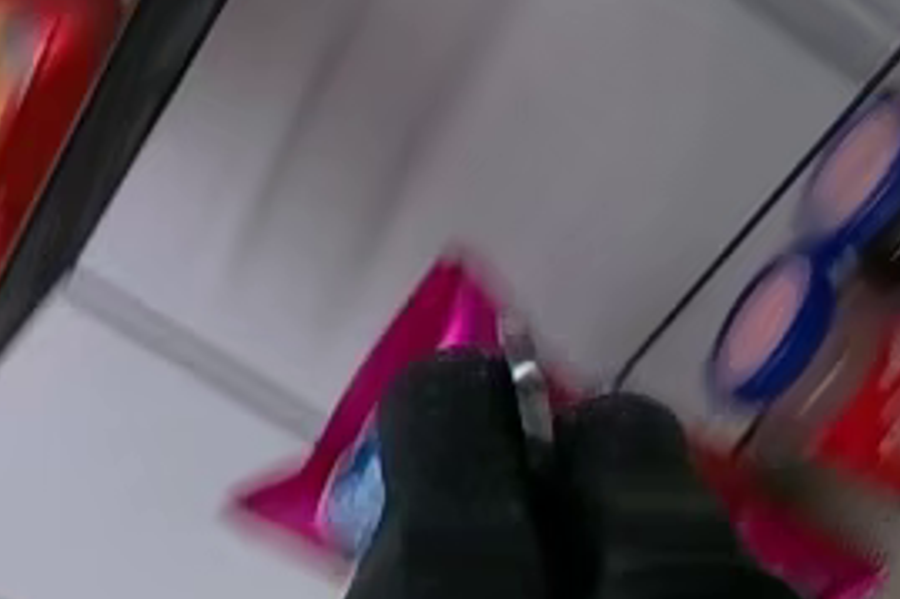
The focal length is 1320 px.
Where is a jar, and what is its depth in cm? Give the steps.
Pixel: (871, 386)
Edges: (816, 464), (894, 304)
Apparent size = √((894 − 816)² + (464 − 304)²) = 178 px
Actual size ≈ 5.8 cm
Depth = focal length × actual size / apparent size = 1320 × 5.8 / 178 = 43.0 cm
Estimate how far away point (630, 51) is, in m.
0.562
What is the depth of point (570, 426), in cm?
9.2
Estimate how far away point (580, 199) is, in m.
0.599
